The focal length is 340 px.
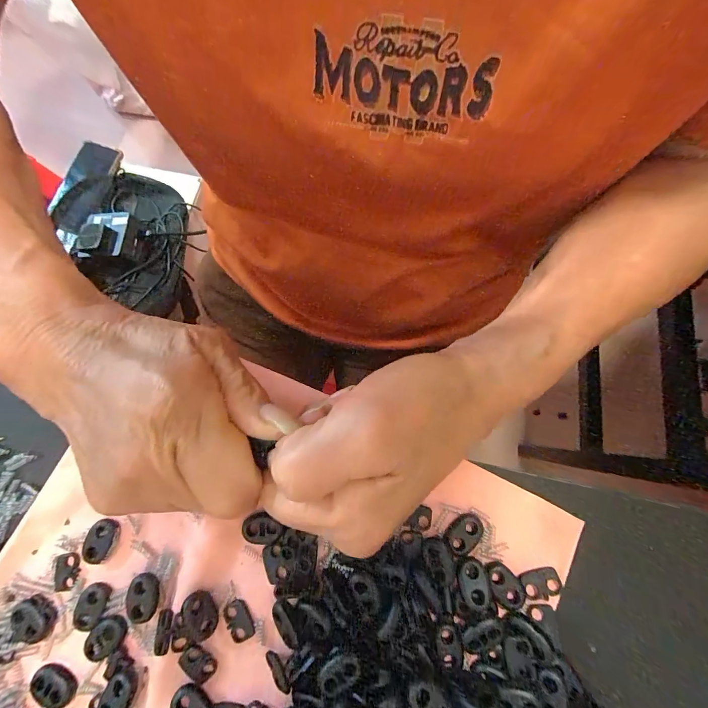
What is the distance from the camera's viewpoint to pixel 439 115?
16.7 cm

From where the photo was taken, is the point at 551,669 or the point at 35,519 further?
the point at 35,519

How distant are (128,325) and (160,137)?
139.0 centimetres

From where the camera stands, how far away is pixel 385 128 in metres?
0.179

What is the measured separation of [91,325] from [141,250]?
453 mm

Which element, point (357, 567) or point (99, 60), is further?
point (99, 60)

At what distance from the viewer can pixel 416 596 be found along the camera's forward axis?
16.4cm

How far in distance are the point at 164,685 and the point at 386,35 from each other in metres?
0.321

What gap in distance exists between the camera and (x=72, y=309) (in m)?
0.151

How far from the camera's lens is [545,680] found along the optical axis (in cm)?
15.3

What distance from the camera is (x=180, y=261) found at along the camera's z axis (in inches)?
21.18

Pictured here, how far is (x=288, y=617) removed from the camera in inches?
6.59

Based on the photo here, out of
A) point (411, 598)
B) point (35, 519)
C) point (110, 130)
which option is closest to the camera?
point (411, 598)

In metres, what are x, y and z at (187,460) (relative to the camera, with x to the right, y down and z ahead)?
(-0.059, 0.038, 0.122)

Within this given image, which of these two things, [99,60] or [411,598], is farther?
[99,60]

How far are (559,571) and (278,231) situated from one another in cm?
30.6

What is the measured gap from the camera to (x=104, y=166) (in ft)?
1.853

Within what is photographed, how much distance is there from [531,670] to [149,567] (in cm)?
19.1

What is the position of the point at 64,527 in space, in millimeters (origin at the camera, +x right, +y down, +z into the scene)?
(-159, 95, 188)

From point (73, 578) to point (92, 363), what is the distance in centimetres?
13.0

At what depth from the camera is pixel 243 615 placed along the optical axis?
0.571 ft

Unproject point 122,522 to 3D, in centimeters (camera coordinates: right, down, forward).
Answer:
(-12.5, 9.1, 18.6)

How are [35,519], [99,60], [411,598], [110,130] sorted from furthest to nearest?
[110,130] → [99,60] → [35,519] → [411,598]
